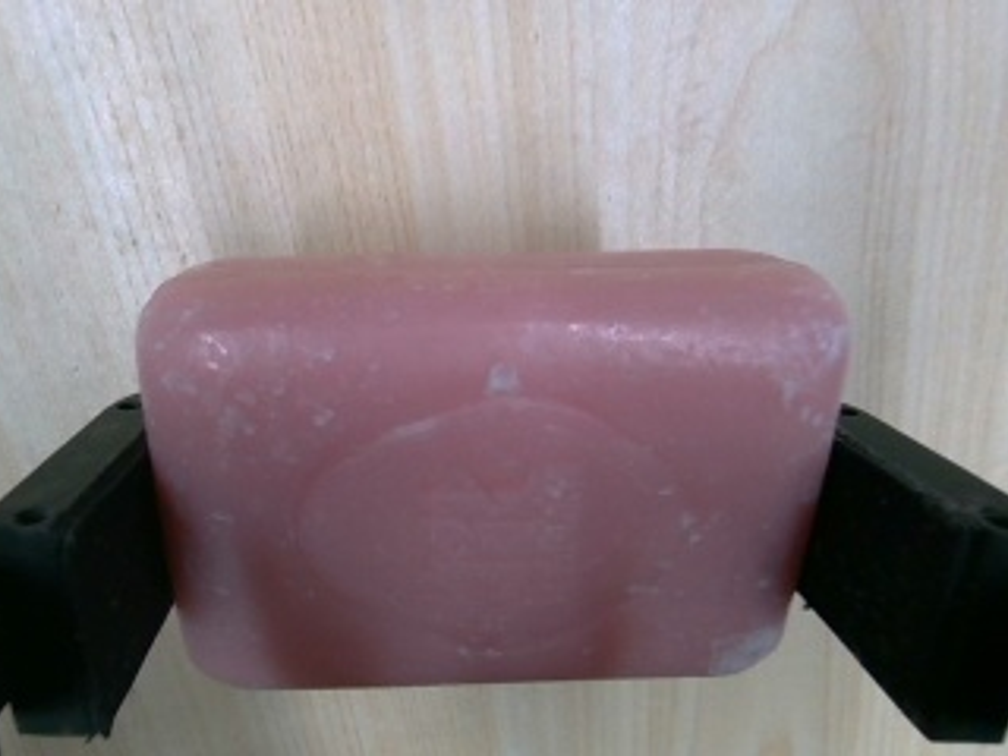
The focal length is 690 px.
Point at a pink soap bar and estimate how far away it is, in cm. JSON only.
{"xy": [489, 448], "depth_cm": 6.5}
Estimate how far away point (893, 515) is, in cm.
6.7
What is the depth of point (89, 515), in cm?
6.4
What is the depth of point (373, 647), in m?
0.07
